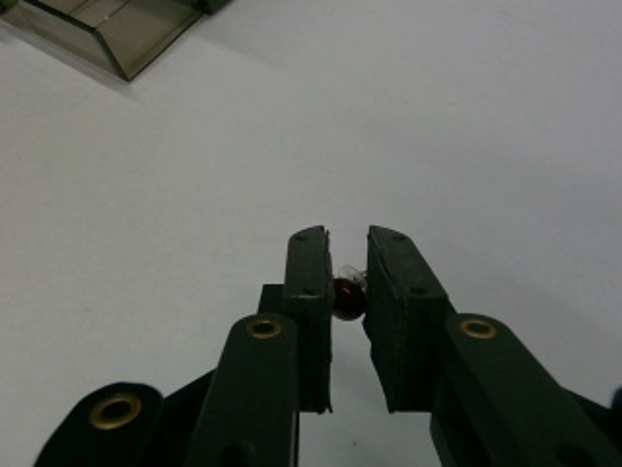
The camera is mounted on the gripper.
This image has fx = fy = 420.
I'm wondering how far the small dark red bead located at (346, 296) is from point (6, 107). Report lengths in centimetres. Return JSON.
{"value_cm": 22.2}
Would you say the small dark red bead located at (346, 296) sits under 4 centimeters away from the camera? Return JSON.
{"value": false}
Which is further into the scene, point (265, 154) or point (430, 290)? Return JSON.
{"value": "point (265, 154)"}
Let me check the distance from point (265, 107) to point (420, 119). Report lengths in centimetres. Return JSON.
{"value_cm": 7.3}
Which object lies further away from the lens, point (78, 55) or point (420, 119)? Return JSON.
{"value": "point (78, 55)"}
